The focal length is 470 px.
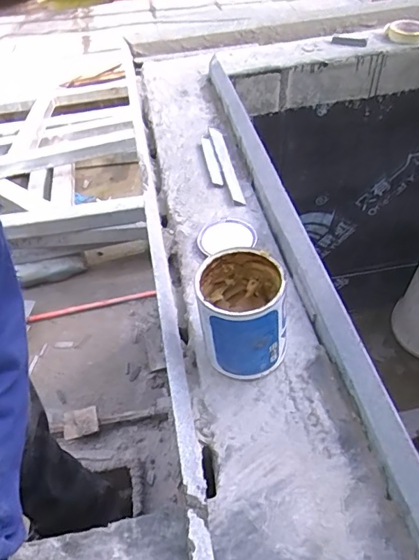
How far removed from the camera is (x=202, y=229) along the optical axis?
2.550 feet

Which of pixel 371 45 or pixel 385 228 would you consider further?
pixel 385 228

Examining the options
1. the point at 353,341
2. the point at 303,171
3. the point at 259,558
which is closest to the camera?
the point at 259,558

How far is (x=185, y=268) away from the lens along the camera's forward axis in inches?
27.61

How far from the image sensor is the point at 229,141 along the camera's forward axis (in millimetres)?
936

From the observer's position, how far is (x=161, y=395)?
1.79 m

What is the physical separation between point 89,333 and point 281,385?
162.6cm

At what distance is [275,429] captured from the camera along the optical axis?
525mm

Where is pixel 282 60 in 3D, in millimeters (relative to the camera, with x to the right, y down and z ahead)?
(189, -568, 1186)

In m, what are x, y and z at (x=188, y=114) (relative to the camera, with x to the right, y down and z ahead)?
(-0.045, -0.360, 1.003)

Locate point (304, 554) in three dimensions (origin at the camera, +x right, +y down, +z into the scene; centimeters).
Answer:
(8.8, 25.4, 44.6)

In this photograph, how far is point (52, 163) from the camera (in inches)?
96.22

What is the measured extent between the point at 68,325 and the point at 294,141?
1.25 m

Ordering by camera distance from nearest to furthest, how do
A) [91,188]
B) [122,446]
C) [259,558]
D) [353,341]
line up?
[259,558]
[353,341]
[122,446]
[91,188]

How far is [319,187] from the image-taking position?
1552 mm

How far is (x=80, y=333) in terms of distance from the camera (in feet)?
6.75

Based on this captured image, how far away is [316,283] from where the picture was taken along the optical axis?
619 millimetres

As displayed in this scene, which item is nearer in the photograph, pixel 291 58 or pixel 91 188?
pixel 291 58

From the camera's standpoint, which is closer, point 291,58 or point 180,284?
point 180,284

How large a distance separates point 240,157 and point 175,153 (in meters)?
0.13

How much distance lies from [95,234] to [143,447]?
1.04m

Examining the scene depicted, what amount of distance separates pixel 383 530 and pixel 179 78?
1028 mm

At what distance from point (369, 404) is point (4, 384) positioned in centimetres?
36.2
